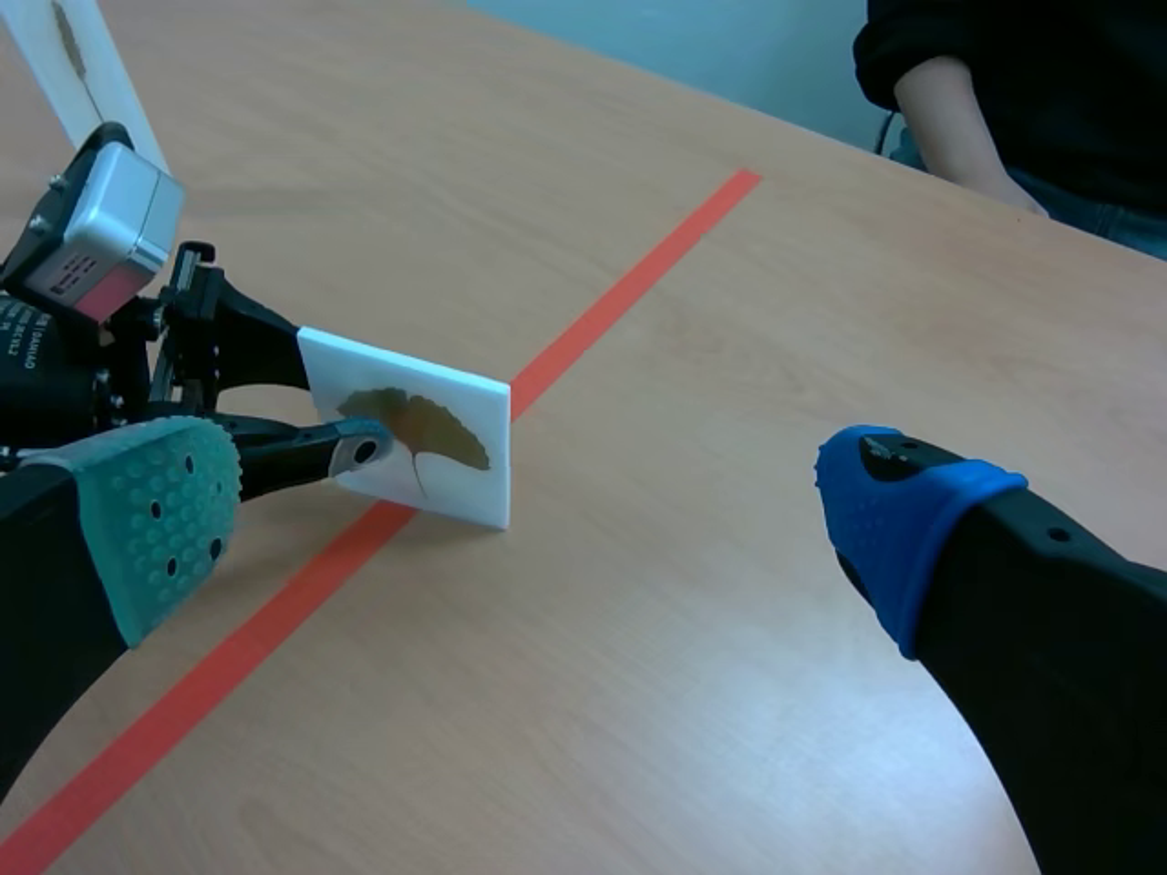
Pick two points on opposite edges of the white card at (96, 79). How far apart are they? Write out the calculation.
Actual size ≈ 4.6 cm
Edges: (50, 100), (123, 67)
Size in the image = √((123 - 50)² + (100 - 67)²) = 80 px
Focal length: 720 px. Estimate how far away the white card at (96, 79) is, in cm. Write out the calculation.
Depth = focal length · actual size / size in the image = 720 · 4.6 / 80 = 41.4 cm
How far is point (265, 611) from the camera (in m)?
0.32
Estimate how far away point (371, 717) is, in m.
0.29
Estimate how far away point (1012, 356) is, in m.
0.44
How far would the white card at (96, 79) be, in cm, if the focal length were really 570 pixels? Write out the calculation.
Depth = focal length · actual size / size in the image = 570 · 4.6 / 80 = 32.8 cm
